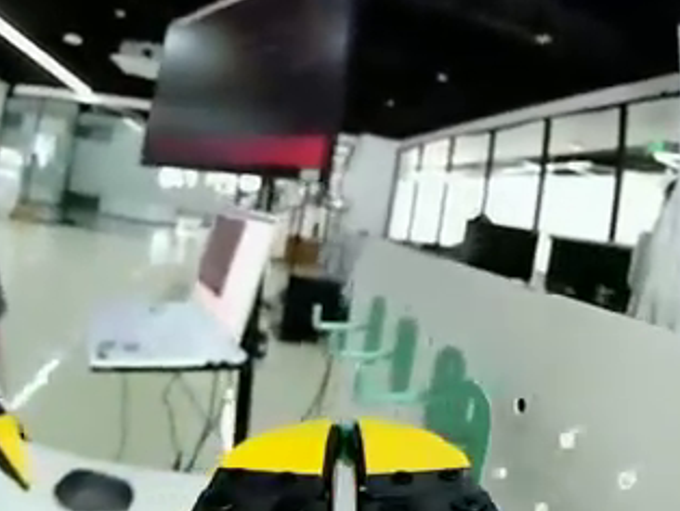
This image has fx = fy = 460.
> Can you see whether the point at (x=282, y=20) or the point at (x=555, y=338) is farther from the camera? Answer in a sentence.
The point at (x=282, y=20) is further away.
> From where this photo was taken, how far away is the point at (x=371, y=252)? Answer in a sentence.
The point at (x=371, y=252) sits about 0.322 meters away.
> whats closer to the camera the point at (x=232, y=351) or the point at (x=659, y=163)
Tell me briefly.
Should be the point at (x=232, y=351).
